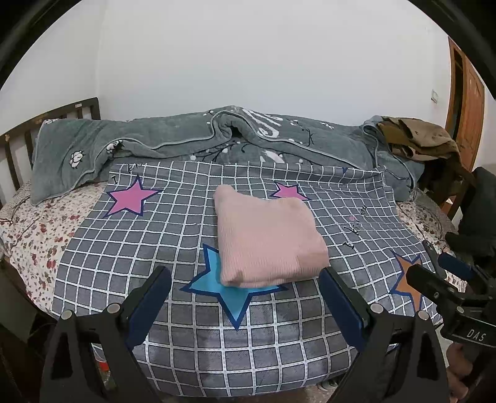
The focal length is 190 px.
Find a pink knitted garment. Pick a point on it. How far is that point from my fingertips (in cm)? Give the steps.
Where the fingertips would meet: at (244, 265), depth ≈ 13.1 cm
Pink knitted garment: at (267, 239), depth ≈ 32.0 cm
Ahead = object depth - fingertip depth = 32.0 - 13.1 = 18.9 cm
Right of the fingertips ≈ 3.8 cm
Down from the fingertips ≈ 0.5 cm
Straight-line distance = √(ahead² + right² + down²) = √(18.9² + 3.8² + 0.5²) = 19.3 cm
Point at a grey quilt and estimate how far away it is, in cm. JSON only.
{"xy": [186, 139], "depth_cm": 59.6}
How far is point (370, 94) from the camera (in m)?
0.765
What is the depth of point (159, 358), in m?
0.211
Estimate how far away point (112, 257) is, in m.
0.312
